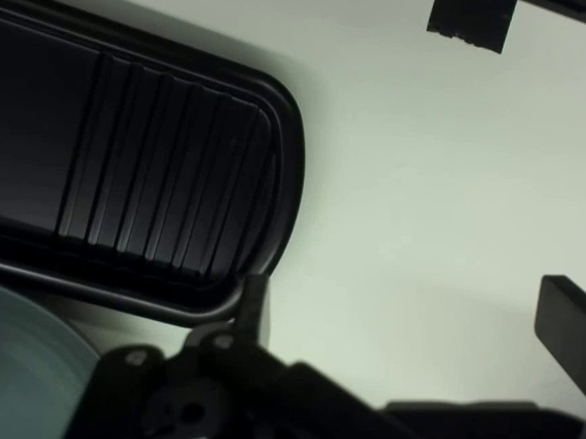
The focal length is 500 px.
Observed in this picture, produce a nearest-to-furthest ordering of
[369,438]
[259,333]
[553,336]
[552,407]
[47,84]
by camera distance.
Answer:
[369,438], [259,333], [553,336], [47,84], [552,407]

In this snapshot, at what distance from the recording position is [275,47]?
0.298 metres

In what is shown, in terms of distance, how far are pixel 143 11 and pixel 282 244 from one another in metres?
0.157

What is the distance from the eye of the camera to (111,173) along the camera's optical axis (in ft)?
0.991

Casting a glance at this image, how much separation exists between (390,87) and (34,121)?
212mm

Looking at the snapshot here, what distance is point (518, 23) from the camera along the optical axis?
0.994 feet

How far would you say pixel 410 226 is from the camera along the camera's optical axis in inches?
12.62

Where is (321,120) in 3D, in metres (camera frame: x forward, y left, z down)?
(0.307, -0.018, -0.061)

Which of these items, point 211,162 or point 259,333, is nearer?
point 259,333

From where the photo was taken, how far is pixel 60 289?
0.285 m

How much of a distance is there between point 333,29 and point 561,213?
7.49 inches

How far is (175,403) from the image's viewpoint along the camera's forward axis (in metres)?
0.111

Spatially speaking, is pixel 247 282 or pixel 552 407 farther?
pixel 552 407

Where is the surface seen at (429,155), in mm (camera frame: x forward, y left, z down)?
(314, -87, -41)

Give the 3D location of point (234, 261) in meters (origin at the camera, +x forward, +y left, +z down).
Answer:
(0.313, 0.037, 0.027)

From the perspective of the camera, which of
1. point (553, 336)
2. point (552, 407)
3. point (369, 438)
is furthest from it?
point (552, 407)

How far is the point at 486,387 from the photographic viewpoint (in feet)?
1.130

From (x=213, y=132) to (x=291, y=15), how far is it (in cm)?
8.3

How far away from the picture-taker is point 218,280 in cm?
31.4

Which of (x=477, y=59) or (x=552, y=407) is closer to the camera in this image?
(x=477, y=59)

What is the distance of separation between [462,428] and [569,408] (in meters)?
0.327

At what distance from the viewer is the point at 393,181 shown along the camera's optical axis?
1.035ft

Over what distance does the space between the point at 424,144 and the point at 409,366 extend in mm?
151
